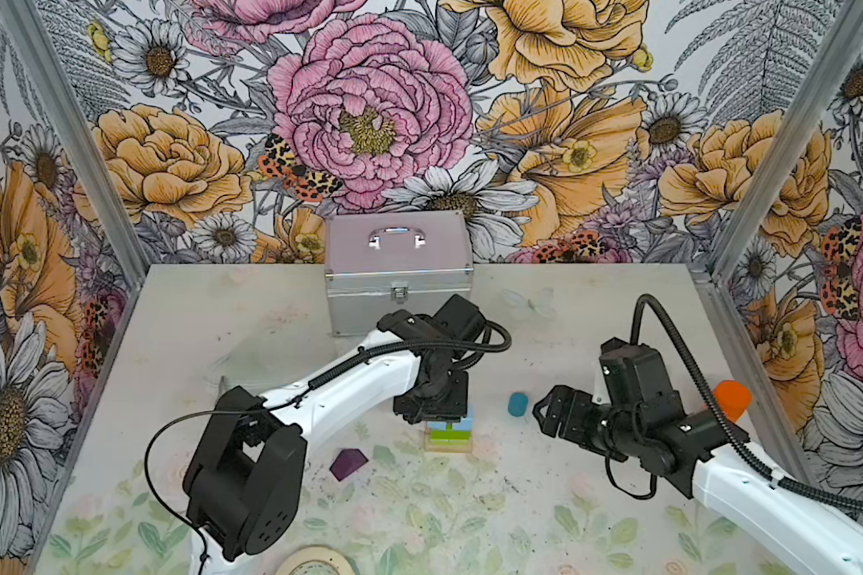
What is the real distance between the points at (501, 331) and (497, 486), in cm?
27.0
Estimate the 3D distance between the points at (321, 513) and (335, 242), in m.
0.45
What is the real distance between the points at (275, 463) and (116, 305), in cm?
83.2
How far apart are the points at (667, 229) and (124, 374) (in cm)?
105.9
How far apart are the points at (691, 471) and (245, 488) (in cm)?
41.4
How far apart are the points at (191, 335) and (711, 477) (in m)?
0.88
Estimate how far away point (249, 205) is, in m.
1.15
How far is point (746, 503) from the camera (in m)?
0.54
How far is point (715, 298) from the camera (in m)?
1.23
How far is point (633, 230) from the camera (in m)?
1.22
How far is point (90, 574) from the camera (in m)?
0.85
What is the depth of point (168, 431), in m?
0.50
